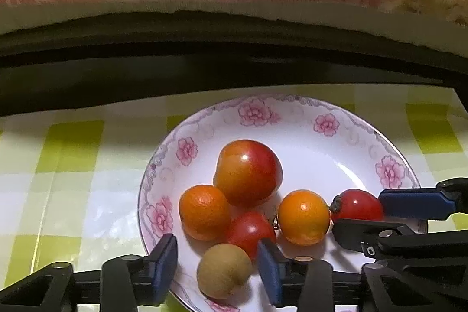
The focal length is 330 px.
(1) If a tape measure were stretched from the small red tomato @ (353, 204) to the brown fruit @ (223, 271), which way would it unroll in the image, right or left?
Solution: left
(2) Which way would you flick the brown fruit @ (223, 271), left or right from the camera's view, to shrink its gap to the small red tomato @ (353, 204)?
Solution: right
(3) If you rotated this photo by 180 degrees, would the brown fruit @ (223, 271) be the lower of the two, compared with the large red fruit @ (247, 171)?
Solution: no
